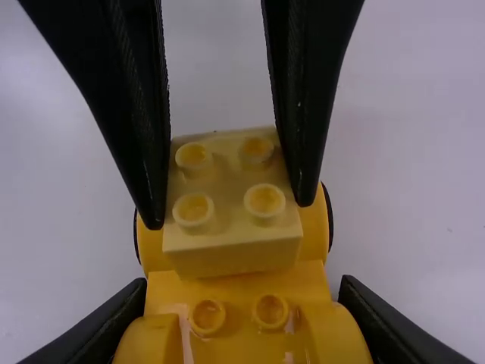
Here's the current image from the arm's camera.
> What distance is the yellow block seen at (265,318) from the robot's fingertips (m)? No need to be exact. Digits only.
0.02
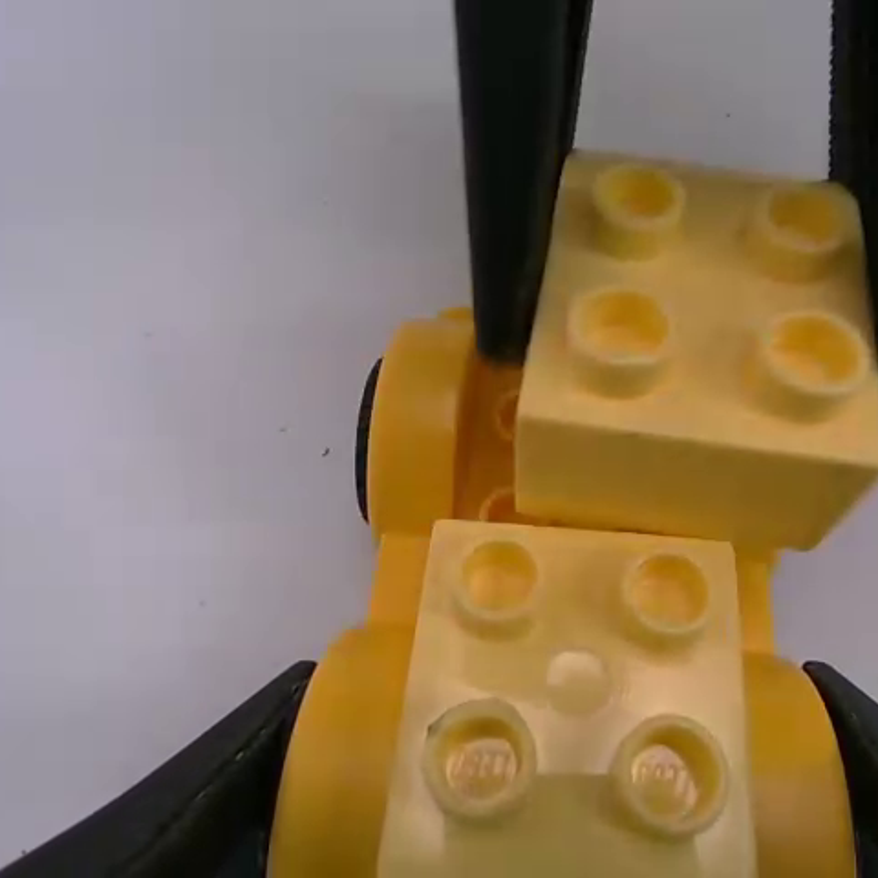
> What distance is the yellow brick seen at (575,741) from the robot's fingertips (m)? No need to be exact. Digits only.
0.03
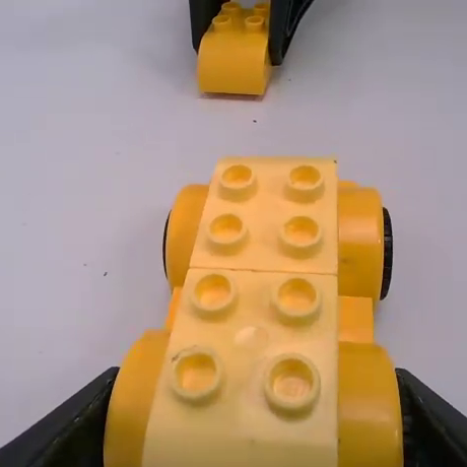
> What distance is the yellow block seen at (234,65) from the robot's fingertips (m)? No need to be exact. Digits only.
0.14
